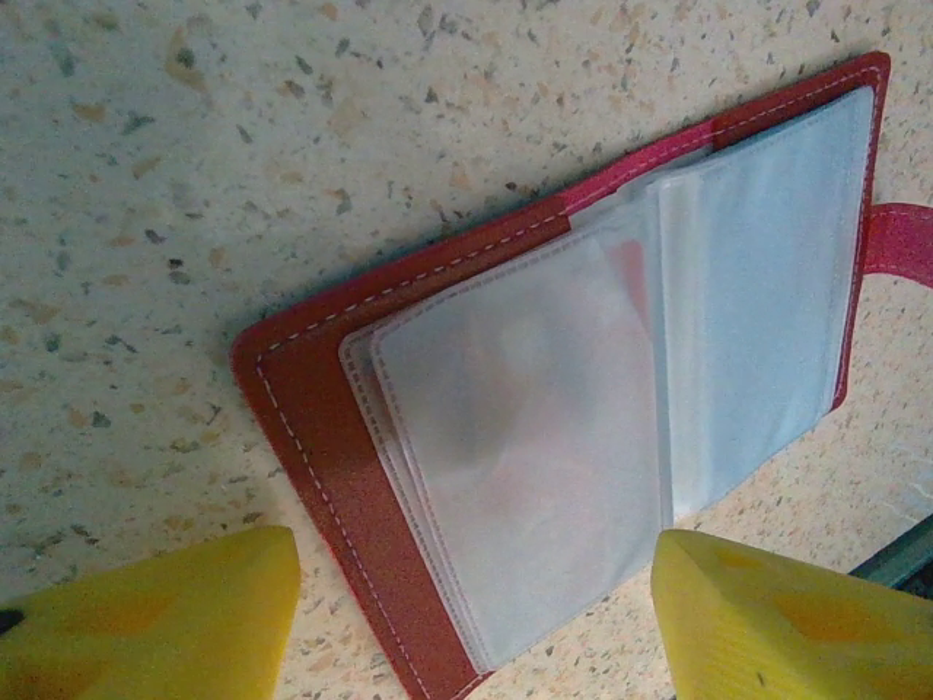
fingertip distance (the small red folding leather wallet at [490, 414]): 0.9 in.
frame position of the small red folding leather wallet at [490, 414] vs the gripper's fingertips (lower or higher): Higher.
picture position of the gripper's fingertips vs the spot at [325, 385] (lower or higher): Lower.
